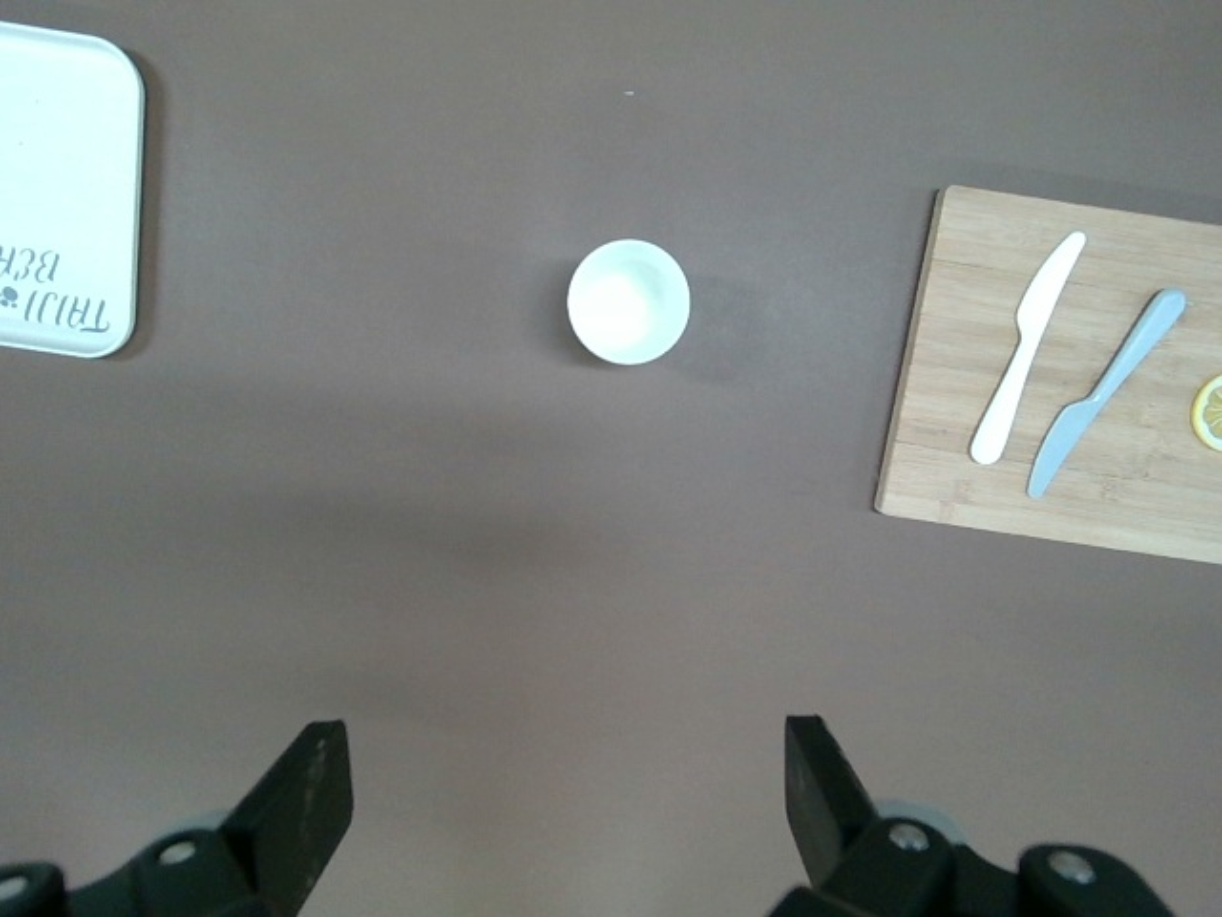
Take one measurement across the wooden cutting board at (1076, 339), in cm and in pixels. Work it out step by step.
Real span ≈ 23.7 cm
Edges: (1047, 537), (1097, 208)
Apparent span = √((1097 - 1047)² + (537 - 208)²) = 333 px
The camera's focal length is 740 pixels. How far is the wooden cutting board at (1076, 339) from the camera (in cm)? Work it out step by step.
Depth = focal length · real span / apparent span = 740 · 23.7 / 333 = 52.7 cm
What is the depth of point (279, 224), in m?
0.530
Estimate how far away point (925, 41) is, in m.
0.507
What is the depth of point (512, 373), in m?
0.546
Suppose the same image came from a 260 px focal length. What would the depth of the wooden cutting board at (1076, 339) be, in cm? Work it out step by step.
Depth = focal length · real span / apparent span = 260 · 23.7 / 333 = 18.5 cm
